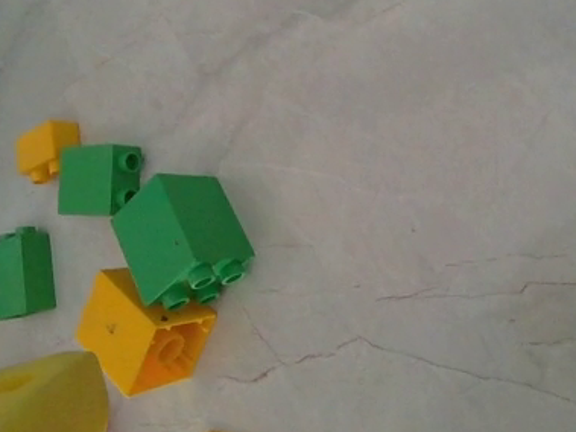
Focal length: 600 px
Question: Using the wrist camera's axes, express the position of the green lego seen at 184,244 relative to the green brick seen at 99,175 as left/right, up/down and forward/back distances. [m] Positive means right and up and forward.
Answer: 0.052, -0.022, -0.053

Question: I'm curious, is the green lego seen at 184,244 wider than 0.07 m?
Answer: No

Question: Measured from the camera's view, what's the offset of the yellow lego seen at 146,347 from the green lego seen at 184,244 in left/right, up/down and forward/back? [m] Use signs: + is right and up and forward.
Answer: -0.016, -0.038, 0.007

